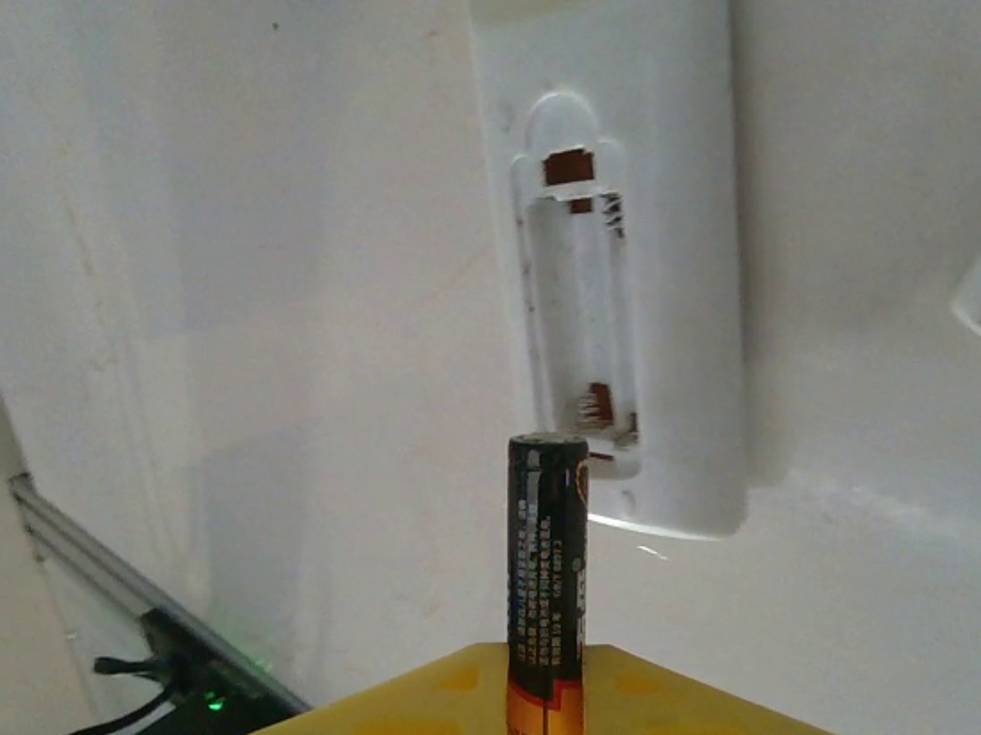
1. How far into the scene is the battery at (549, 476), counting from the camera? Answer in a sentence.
The battery sits about 84 millimeters away.
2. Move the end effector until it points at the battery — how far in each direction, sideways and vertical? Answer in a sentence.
That's 0 millimeters to the left and 29 millimeters up.
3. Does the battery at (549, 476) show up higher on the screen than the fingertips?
Yes.
